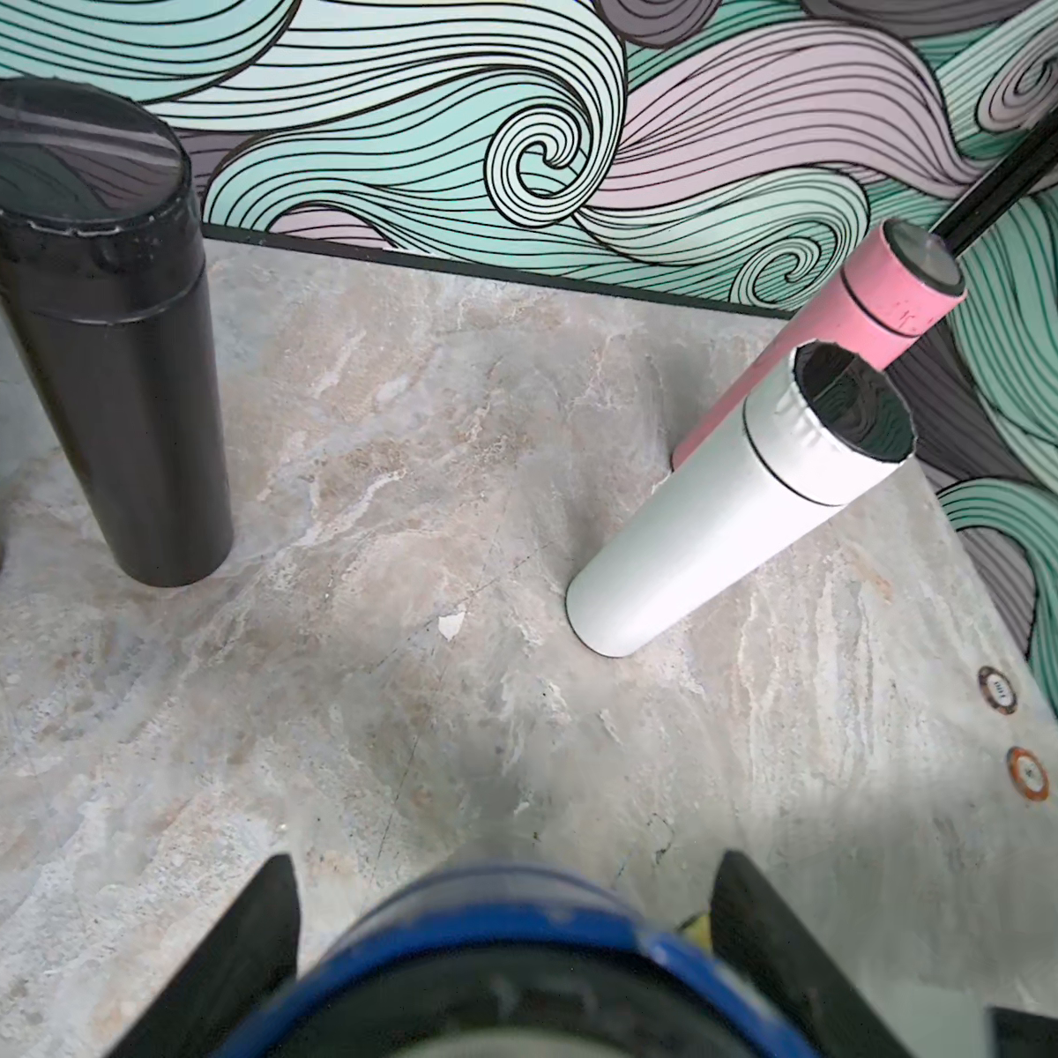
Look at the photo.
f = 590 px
[request] Vertically in the image, from the black lid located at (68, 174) to the white bottle: up or down?
[reply] Down.
[request] Which direction, right or left, would a robot push the white bottle to get it to the black lid?
[reply] Left.
[request] Is the width of the white bottle larger than 26 millimetres? Yes or no?
[reply] Yes.
